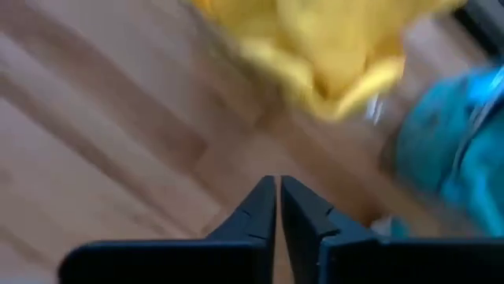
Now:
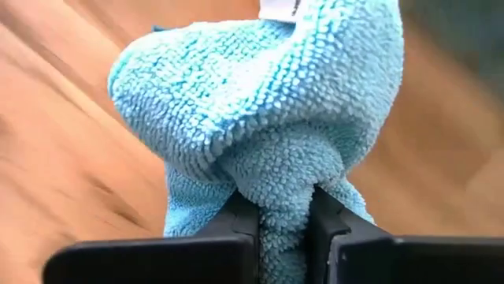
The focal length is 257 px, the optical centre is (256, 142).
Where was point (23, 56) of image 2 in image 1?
[137, 211]
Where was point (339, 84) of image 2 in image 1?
out of view
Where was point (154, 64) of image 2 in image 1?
out of view
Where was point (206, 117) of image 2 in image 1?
out of view
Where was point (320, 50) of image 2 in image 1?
out of view
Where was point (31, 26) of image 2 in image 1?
[144, 188]
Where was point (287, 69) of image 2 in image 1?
out of view
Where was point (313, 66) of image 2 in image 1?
out of view
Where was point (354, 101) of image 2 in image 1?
out of view
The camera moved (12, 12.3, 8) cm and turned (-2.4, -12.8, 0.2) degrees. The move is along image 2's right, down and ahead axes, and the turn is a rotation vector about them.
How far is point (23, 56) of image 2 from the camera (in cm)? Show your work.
In image 1: (137, 211)
Lens distortion: small
Corrected for the turn = (137, 211) rotated by (2.4, 12.8, -0.2) degrees = (202, 195)
Shift in x = 202 - 23 = 179 px
Pixels from centre = 202 - 256 = -54 px
Depth = (focal length × move right - pixels from centre × move ahead) / shift = (257 × 12 - (-54) × 8) / 179 = (3084 - (-432)) / 179 = 3516 / 179 = 19.6 cm
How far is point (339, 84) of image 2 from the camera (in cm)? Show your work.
In image 1: out of view, so can't triangulate
Estimated depth ≈ 7.6 cm
